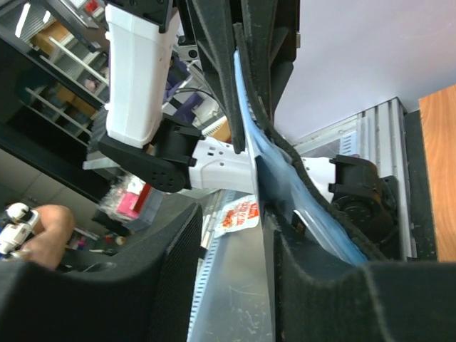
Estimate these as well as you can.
Prompt: depth of the black cover at [16, 302]
Answer in mm. No need to be exact.
Response: I'd estimate 34 mm.

Prompt: Operator question: is the black cover at [16, 302] to the gripper's left in this view? Write 1 for yes and 0 for no.
Response: 1

